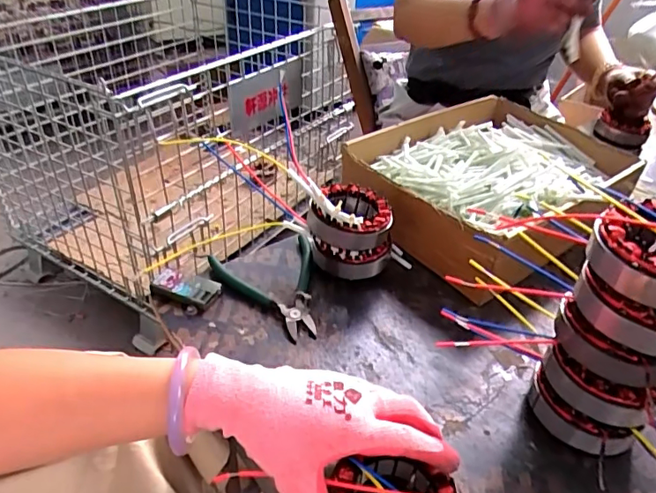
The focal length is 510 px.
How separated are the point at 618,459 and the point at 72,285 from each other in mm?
1322

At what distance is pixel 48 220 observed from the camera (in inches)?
49.78

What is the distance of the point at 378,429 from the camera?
332mm

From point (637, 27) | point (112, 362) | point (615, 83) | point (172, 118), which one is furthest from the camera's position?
point (637, 27)

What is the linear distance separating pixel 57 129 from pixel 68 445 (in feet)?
3.018

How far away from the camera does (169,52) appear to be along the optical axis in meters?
1.845

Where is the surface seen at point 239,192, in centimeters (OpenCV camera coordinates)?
(-21.8, -13.3, 125.7)

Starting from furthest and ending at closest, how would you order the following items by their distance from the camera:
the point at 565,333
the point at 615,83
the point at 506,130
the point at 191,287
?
the point at 615,83
the point at 506,130
the point at 191,287
the point at 565,333

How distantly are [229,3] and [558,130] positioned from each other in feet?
4.076

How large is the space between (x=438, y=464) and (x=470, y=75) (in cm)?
80.4

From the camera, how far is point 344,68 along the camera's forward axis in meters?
1.325

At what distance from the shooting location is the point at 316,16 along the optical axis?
4.393ft

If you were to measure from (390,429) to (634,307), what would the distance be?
17.4 centimetres

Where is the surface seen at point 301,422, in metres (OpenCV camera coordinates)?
(-0.016, 0.111, 0.322)

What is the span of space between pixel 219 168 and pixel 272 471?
2.750ft

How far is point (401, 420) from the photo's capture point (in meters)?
0.347

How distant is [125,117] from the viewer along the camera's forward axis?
884 millimetres

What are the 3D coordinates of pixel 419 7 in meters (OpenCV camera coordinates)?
(0.147, -0.385, 0.814)

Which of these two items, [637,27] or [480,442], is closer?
[480,442]

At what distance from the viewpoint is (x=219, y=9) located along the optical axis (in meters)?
1.610

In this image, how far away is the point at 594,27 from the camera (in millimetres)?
1009

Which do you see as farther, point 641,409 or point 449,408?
point 449,408

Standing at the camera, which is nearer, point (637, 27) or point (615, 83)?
point (615, 83)
